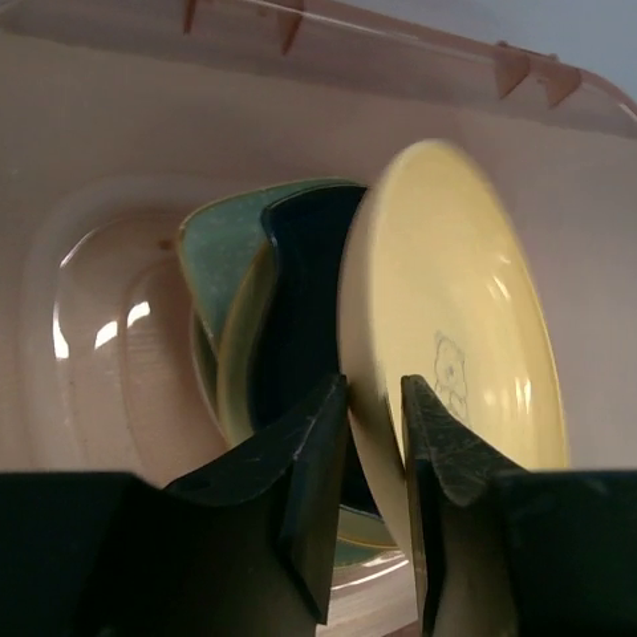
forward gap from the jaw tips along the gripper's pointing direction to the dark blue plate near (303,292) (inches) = 3.2
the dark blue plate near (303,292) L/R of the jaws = left
